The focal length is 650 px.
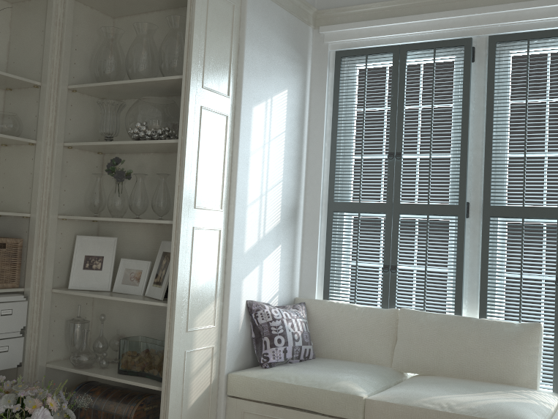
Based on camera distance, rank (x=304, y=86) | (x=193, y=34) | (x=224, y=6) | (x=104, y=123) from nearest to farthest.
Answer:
(x=193, y=34) → (x=224, y=6) → (x=104, y=123) → (x=304, y=86)

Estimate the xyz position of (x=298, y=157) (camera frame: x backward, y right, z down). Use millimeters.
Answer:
(-4083, 125, -330)

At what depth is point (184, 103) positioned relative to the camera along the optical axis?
126 inches

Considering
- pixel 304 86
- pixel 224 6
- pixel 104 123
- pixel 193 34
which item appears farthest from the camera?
pixel 304 86

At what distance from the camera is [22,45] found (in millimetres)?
3778

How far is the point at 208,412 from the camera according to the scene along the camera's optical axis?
11.1 ft

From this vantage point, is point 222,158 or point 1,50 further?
point 1,50

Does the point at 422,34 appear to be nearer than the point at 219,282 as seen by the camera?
No

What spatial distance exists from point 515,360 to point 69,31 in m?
3.00

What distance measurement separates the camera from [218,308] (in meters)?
3.44

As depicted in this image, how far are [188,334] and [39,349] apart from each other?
37.1 inches

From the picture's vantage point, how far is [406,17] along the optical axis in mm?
3867

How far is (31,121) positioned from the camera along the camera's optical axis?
3.69 m

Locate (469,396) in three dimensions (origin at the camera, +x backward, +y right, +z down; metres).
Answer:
(-3.04, 0.89, 0.87)

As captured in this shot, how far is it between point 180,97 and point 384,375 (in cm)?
190

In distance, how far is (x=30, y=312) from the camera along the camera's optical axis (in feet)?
11.7

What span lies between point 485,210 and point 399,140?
25.8 inches

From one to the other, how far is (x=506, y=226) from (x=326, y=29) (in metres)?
1.67

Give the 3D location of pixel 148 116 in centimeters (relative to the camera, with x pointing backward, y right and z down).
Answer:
(-339, -68, -49)

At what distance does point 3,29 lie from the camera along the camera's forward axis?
3.80m

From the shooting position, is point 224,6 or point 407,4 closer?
point 224,6

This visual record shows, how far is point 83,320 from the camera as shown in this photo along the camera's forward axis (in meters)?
3.69

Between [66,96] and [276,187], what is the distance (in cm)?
130
